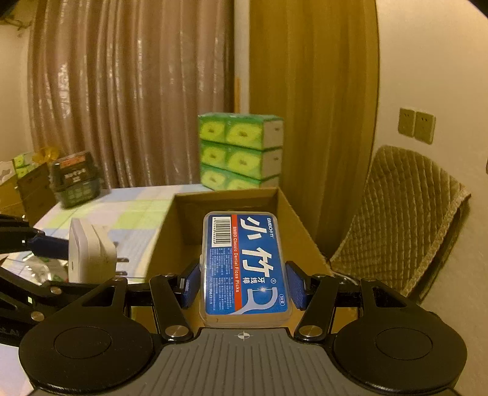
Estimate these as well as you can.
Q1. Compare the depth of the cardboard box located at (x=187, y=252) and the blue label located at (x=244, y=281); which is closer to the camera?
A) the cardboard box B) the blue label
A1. B)

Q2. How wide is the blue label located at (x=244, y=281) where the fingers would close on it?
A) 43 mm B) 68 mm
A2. A)

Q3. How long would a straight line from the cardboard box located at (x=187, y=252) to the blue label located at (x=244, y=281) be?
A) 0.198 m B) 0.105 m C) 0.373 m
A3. C)

